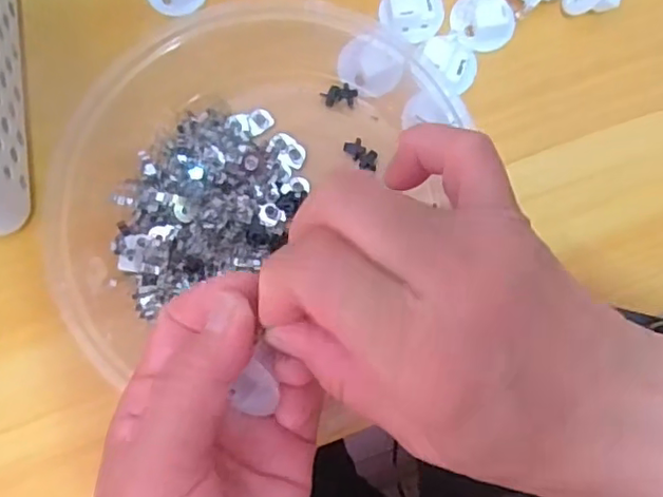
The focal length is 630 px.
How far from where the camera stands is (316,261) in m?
0.169

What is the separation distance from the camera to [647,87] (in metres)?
0.312

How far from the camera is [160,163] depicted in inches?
12.33

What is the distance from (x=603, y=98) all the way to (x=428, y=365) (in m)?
0.224

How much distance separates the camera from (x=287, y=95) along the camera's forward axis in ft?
1.068

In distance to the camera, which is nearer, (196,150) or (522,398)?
(522,398)

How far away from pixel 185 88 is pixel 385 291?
0.659 feet

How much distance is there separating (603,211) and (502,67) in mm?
93

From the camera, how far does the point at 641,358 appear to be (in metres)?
0.176

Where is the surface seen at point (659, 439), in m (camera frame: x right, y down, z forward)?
(0.092, 0.054, 0.168)

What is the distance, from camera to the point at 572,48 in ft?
1.060

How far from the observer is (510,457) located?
16.3 centimetres

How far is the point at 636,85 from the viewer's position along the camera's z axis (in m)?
0.313

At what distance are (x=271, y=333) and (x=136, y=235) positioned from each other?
0.132 m

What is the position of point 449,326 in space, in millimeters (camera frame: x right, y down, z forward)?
(30, 20, 156)

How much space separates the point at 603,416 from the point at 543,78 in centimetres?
21.0

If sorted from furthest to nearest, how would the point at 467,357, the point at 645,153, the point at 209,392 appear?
the point at 645,153 → the point at 209,392 → the point at 467,357

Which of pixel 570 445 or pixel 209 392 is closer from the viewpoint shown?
pixel 570 445

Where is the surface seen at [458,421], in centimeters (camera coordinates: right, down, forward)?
(3.3, 4.4, 15.8)

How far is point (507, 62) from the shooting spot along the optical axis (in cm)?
32.7

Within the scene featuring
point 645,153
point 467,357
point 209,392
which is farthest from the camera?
point 645,153

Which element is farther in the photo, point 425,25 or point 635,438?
point 425,25

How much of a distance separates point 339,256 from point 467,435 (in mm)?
57
